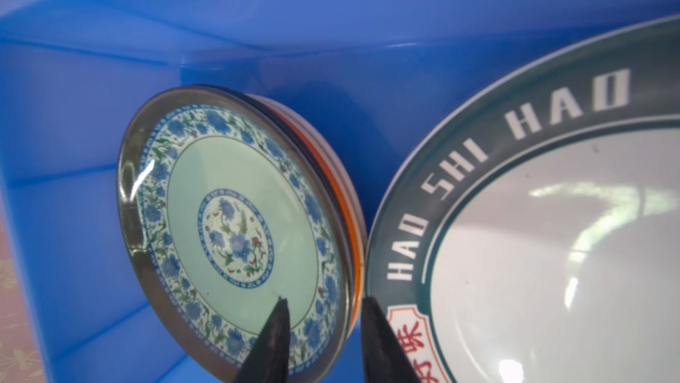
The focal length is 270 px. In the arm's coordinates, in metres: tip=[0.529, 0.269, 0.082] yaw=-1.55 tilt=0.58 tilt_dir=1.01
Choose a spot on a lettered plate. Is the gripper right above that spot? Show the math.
Lettered plate: pixel (534, 281)
Where the gripper would land: (340, 287)
Gap right in the picture ≈ 0.067 m
Gap up in the picture ≈ 0.008 m
Picture right, in the arm's axes = (cos(yaw), sin(yaw)) = (cos(-1.55), sin(-1.55)) = (0.021, -1.000)
Picture up, in the arm's axes = (-sin(yaw), cos(yaw)) = (1.000, 0.021)
Move = gap right × picture right + gap up × picture up = 0.067 × (0.021, -1.000) + 0.008 × (1.000, 0.021) = (0.009, -0.067) m
New position = tip + move = (0.529, 0.269) + (0.009, -0.067) = (0.538, 0.202) m
Distance to move = √(0.009² + (-0.067)²) = 0.068 m
Lined up (within 0.02 m)? 0.068 ≥ 0.02, so no
